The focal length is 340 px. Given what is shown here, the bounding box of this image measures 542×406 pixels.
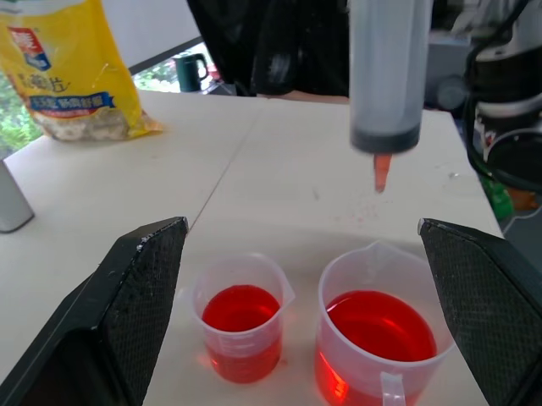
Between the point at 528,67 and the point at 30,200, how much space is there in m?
0.594

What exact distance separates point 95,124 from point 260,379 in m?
0.487

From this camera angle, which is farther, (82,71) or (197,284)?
(82,71)

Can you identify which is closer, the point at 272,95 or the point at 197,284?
the point at 197,284

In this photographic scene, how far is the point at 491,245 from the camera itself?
7.3cm

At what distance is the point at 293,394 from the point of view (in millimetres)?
268

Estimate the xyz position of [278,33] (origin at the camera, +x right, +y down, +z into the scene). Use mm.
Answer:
(20, -447, 859)

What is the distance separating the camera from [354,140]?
213 mm

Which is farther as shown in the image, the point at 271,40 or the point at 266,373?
the point at 271,40

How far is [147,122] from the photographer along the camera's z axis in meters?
0.604

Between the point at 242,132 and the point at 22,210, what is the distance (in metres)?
0.358

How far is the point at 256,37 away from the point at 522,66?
2.644 ft

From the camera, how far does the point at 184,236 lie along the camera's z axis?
9.8 centimetres

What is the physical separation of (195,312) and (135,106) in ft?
1.489

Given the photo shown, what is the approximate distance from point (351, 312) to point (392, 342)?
3.7 centimetres

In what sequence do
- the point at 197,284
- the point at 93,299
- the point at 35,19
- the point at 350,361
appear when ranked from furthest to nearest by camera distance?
the point at 35,19 > the point at 197,284 > the point at 350,361 > the point at 93,299

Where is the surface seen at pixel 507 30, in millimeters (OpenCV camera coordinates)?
(178, -133, 248)

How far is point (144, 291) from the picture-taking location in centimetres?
7.1

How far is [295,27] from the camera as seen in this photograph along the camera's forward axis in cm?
85.7

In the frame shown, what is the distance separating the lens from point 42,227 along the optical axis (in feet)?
1.397

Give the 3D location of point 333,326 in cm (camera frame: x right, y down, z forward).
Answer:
(3.8, 7.3, 20.2)

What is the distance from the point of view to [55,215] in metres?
0.443

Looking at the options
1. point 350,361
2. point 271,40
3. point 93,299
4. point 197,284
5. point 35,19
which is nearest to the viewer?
point 93,299
